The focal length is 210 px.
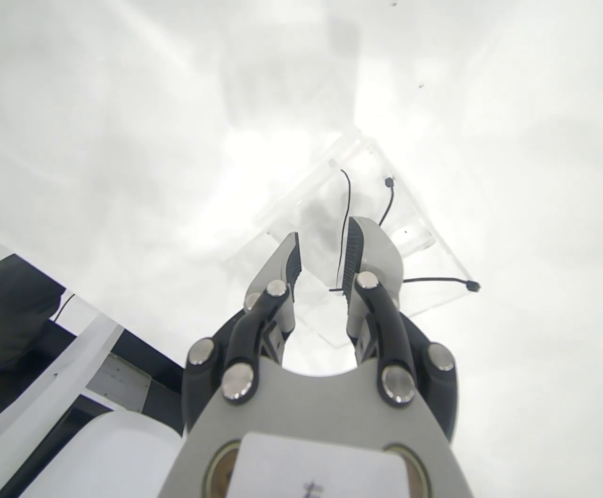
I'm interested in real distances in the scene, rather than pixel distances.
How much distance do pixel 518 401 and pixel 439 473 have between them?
0.950 ft

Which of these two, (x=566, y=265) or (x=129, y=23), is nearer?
(x=129, y=23)

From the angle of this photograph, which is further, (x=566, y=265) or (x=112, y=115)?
(x=566, y=265)

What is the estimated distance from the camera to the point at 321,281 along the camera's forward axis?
6.63 inches

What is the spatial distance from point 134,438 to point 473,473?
0.493 metres

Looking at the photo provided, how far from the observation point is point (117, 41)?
0.102 m

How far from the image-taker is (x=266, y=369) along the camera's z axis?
0.061m

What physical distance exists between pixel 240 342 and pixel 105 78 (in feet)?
0.498

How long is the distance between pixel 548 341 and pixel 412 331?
20.0 centimetres

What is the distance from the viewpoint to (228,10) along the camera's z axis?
9.4cm

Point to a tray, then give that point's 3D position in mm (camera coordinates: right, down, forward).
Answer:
(414, 221), at (62, -7, 137)

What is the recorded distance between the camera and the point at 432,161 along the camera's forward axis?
118mm

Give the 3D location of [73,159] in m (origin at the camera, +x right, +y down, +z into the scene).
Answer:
(-0.155, -0.046, 0.132)

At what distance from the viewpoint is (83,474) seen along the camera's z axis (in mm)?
215

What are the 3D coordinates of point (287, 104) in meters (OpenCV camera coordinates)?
(-0.017, -0.068, 0.110)

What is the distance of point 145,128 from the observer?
0.398ft

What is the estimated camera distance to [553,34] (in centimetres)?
8.9

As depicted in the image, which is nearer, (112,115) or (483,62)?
(483,62)
